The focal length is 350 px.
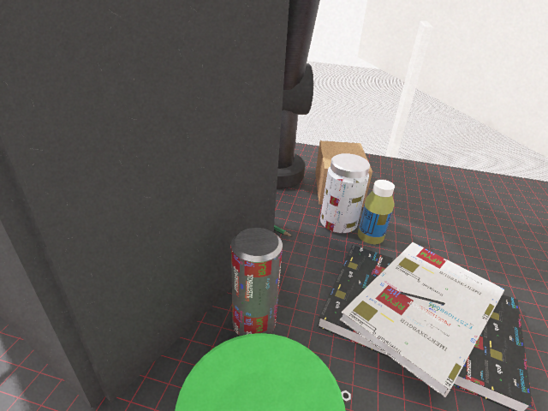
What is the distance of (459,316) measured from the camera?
1.360 ft

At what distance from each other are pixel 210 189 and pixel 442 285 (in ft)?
1.073

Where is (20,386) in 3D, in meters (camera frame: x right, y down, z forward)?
(-0.258, 0.185, 0.352)

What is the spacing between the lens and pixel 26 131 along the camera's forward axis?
19.5 cm

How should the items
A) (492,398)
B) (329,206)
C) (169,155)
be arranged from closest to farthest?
(169,155) < (492,398) < (329,206)

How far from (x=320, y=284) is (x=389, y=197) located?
171 mm

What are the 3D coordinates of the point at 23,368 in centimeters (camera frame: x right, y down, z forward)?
(-26.6, 17.4, 36.8)

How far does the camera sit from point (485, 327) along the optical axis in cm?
42.1

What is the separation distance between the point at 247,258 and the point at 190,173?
97 millimetres

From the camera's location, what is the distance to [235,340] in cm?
38.3

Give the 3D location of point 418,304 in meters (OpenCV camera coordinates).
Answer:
(0.178, 0.122, 0.426)

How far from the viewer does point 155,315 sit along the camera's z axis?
35.4 cm

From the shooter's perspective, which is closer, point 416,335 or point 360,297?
point 416,335

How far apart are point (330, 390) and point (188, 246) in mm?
204

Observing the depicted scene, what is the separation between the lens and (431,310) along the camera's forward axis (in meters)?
0.420

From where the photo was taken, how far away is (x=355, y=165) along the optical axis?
1.743ft

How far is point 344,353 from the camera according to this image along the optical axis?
1.322 ft

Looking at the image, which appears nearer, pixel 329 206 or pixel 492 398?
pixel 492 398

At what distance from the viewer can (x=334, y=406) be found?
0.334 m

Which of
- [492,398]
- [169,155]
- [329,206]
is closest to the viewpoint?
[169,155]

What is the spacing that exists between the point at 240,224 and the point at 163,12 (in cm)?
25.3

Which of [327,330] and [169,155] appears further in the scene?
[327,330]

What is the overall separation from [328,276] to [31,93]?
0.413 m
